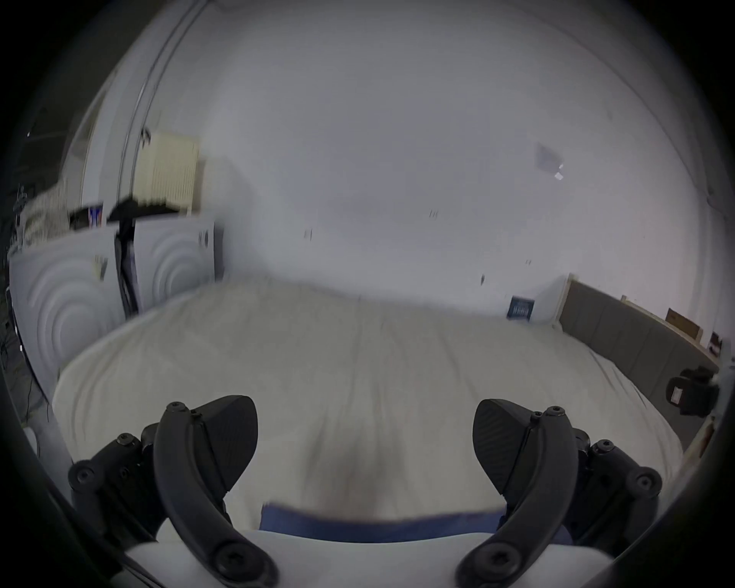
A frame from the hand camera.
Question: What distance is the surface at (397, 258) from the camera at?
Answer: 112.5 centimeters.

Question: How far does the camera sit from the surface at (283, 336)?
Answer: 62.3 centimeters.

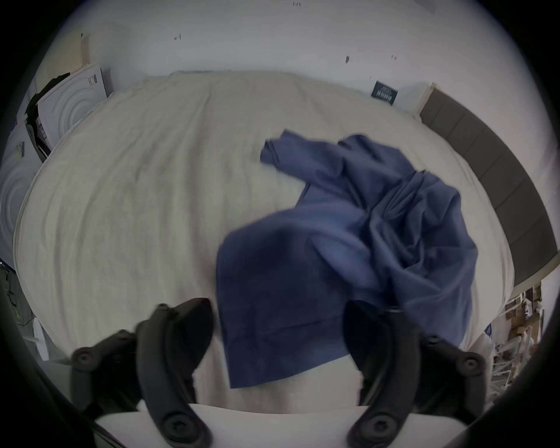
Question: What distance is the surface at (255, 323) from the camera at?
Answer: 10.9 centimeters.

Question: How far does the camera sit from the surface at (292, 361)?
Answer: 9.7 centimeters.

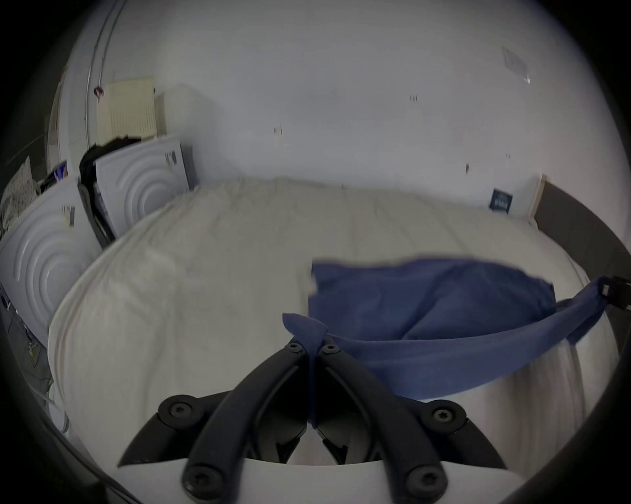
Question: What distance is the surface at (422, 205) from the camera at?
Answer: 60.7 centimeters.

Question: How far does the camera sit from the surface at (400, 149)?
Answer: 73.4 centimeters.

